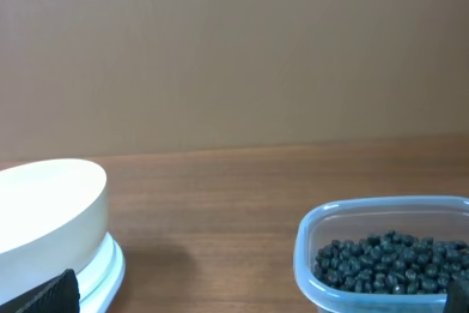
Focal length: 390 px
Input: Whether the small round black beads seen at x=404, y=265 is to the gripper's right. Write 1 for yes and 0 for no.
Output: 1
Input: The small round black beads seen at x=404, y=265: how far in front of the fingers, along the direction the hand points?
Output: approximately 15.0 cm
